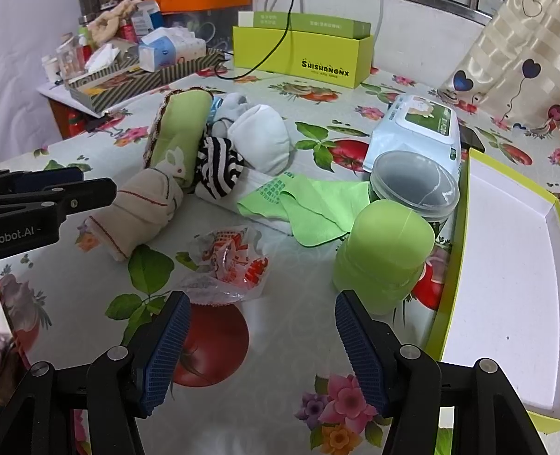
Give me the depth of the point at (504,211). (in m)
0.26 meters
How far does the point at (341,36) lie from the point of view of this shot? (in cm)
41 centimeters
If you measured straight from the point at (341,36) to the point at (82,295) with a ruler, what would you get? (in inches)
20 inches
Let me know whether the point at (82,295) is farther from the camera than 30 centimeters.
no
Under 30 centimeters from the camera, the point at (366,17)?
no
